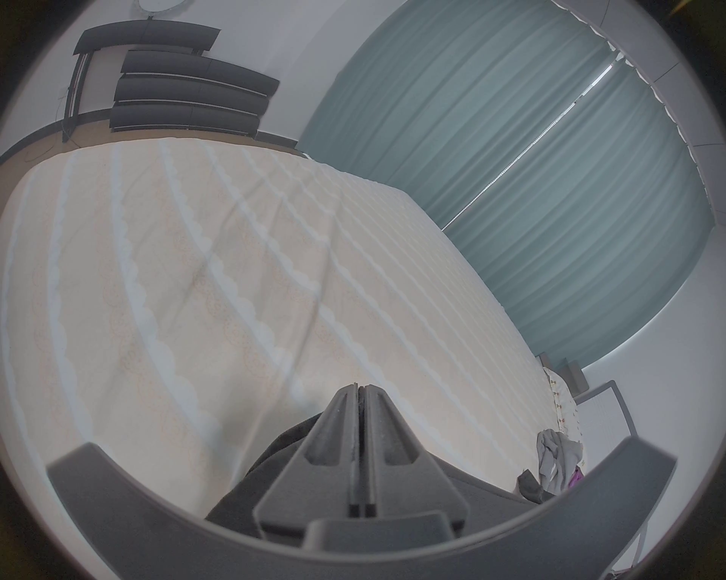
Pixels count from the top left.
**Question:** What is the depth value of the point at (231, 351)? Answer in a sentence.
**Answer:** The camera is 13.1 centimetres from the point at (231, 351).

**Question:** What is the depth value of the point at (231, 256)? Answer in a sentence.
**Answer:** The camera is 17.8 centimetres from the point at (231, 256).

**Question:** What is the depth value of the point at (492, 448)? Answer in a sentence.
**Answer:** The camera is 24.3 centimetres from the point at (492, 448).

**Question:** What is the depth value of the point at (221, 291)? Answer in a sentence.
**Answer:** The camera is 15.2 centimetres from the point at (221, 291).

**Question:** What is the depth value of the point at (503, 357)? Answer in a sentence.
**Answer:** The camera is 51.5 centimetres from the point at (503, 357).

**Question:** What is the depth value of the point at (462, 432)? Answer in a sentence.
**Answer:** The camera is 22.8 centimetres from the point at (462, 432).

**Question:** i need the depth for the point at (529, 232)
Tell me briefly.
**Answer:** 103.3 centimetres.

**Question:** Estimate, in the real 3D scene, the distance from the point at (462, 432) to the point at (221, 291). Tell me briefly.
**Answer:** About 34.9 centimetres.

